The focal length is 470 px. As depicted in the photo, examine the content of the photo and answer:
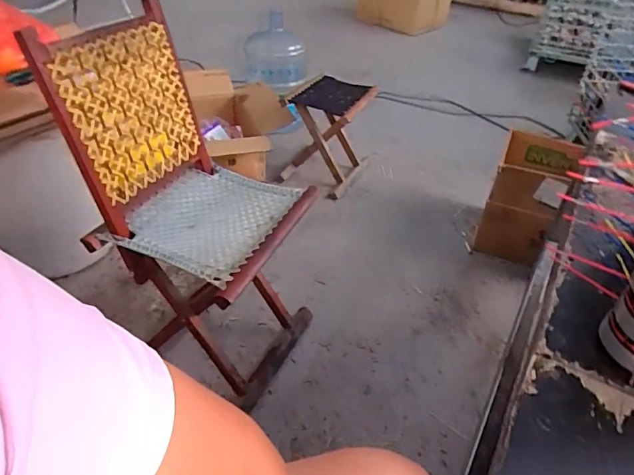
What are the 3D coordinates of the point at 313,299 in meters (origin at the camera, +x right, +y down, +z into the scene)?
(-0.010, 0.173, 1.310)

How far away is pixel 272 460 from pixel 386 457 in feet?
0.503

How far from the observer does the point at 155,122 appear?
36.85 inches

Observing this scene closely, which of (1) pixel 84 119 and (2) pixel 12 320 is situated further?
(1) pixel 84 119

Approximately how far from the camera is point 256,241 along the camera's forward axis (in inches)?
35.41

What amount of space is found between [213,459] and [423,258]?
4.218 ft

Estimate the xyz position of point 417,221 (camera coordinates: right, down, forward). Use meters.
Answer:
(0.353, -0.055, 1.652)

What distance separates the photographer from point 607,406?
466 millimetres

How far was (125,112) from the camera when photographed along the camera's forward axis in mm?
872

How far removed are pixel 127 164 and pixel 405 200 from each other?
3.585 feet

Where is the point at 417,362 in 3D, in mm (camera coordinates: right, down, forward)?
(248, 309, 1160)

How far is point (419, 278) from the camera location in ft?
4.635

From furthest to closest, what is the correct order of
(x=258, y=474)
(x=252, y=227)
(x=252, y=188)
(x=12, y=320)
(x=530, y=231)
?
1. (x=530, y=231)
2. (x=252, y=188)
3. (x=252, y=227)
4. (x=258, y=474)
5. (x=12, y=320)

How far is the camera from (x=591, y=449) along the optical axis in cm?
43.7

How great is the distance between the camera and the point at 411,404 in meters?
1.092

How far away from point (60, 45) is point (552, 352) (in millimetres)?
819

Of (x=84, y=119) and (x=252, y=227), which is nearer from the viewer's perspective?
(x=84, y=119)

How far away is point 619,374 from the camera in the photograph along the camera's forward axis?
497 millimetres

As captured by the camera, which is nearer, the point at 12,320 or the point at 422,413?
the point at 12,320

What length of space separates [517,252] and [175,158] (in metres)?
1.050

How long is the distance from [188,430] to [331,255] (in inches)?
47.50

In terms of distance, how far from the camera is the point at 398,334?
4.021 feet

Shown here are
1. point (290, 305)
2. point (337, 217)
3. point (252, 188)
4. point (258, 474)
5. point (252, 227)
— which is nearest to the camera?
point (258, 474)
